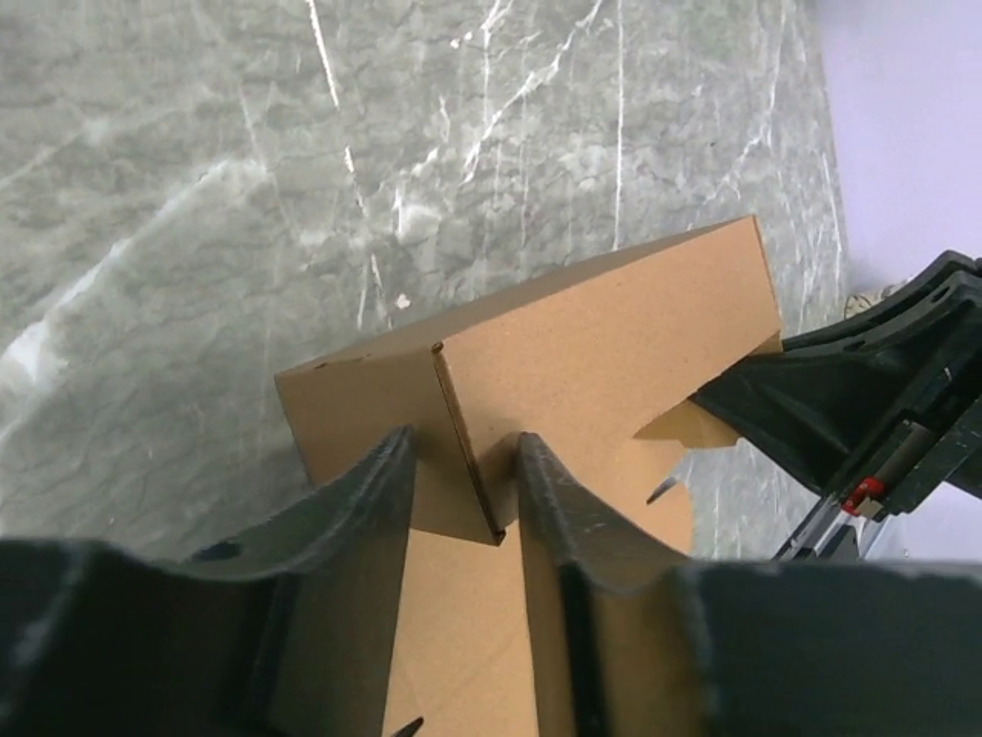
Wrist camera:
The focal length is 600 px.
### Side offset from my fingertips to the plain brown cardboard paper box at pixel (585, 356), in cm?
It comes to 3.3 cm to the right.

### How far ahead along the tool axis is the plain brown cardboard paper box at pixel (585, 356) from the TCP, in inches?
The plain brown cardboard paper box at pixel (585, 356) is 1.3 in ahead.

